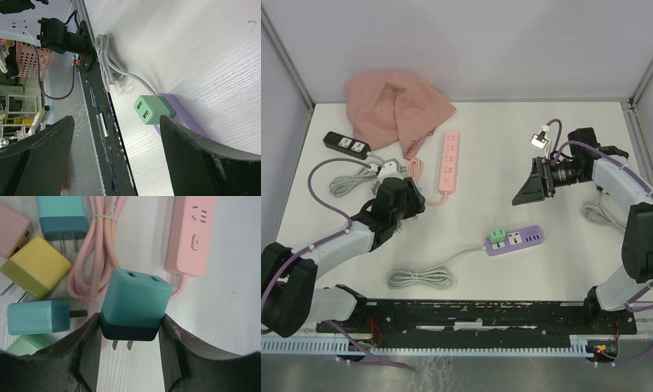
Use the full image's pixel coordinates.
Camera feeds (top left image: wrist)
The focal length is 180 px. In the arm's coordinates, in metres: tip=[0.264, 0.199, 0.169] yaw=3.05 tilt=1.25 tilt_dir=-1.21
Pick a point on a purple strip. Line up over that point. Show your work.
Purple strip: at (180, 115)
Spot straight below the gripper: (209, 120)
Offset right in the picture ≈ -0.028 m
Offset up in the picture ≈ 0.007 m
Picture right, in the arm's axes = (cos(yaw), sin(yaw)) = (cos(3.05), sin(3.05)) = (-0.996, 0.091)
Picture up, in the arm's axes = (-sin(yaw), cos(yaw)) = (-0.091, -0.996)
Move = offset right × picture right + offset up × picture up = -0.028 × (-0.996, 0.091) + 0.007 × (-0.091, -0.996) = (0.027, -0.010) m
New position = tip + move = (0.264, 0.199) + (0.027, -0.010) = (0.291, 0.189) m
Length of the move = √(0.027² + (-0.010)²) = 0.029 m
Lined up before the move (within 0.02 m)? 0.029 ≥ 0.02, so no
